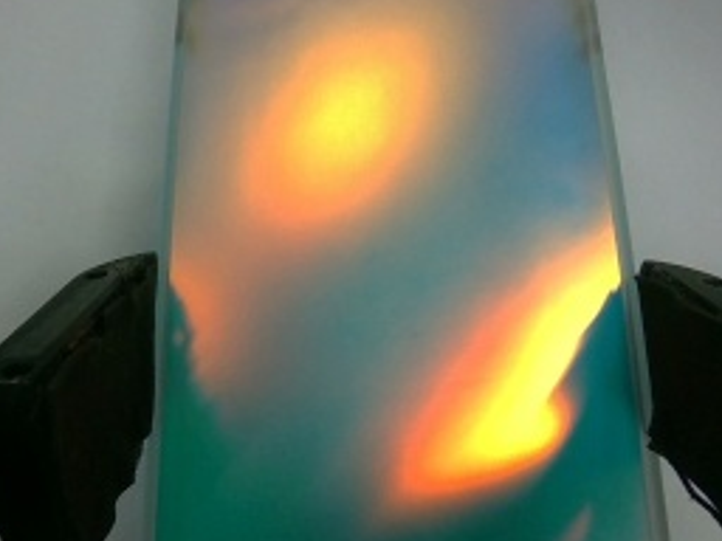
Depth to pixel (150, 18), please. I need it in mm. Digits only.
141
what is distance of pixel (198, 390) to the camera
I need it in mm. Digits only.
90
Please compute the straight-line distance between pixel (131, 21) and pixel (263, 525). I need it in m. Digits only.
0.117
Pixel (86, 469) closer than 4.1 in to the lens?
yes
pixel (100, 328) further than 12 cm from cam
no
